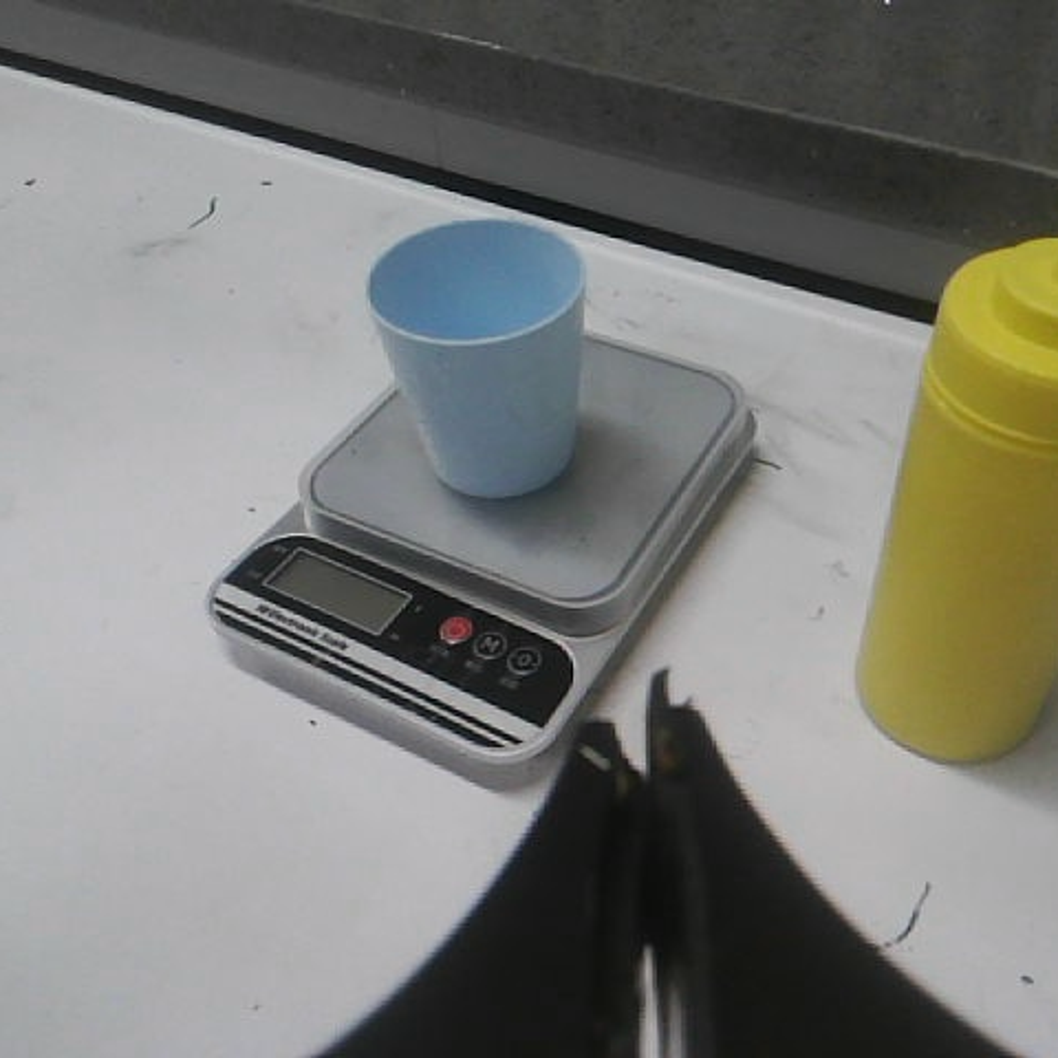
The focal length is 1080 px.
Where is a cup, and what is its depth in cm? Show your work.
Pixel: (474, 298)
Opposite edges: (477, 221), (477, 494)
Span in the image = 494 - 221 = 273 px
True span ~ 9.9 cm
Distance from the camera = focal length * true span / span in the image = 1080 * 9.9 / 273 = 39.2 cm
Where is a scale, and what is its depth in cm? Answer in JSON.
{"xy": [444, 618], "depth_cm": 38.8}
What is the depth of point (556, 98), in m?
0.573
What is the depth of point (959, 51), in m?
0.559
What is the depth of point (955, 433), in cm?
27.8
